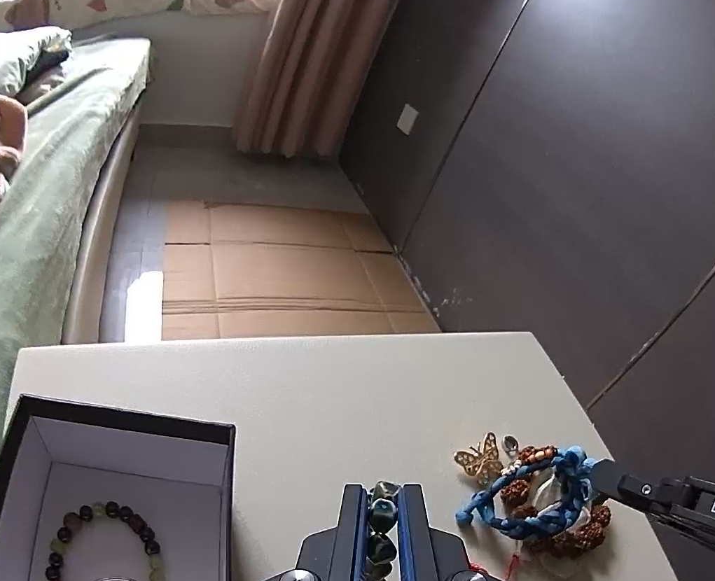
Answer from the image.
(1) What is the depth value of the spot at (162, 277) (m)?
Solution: It's about 0.954 metres away.
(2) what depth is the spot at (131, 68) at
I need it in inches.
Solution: I'd say 33.3 inches.
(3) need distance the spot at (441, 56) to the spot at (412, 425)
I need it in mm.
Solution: I'd say 1209 millimetres.
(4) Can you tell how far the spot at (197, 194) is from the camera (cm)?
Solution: 128.5 centimetres.
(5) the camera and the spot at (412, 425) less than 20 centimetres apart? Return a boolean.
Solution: false
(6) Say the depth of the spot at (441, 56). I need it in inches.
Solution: Somewhere near 45.2 inches.
